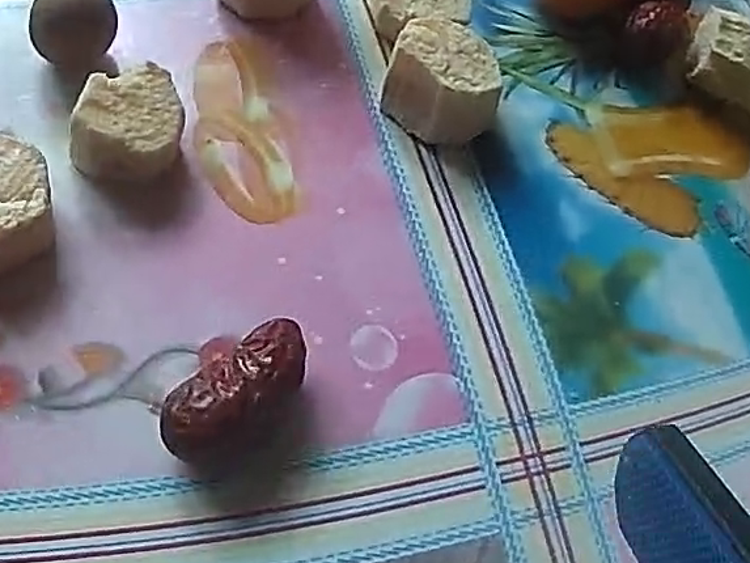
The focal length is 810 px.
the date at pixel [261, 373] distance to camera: 14 centimetres
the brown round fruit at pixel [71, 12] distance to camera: 18 centimetres
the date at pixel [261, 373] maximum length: 3 centimetres
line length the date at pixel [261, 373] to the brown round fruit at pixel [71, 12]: 9 centimetres
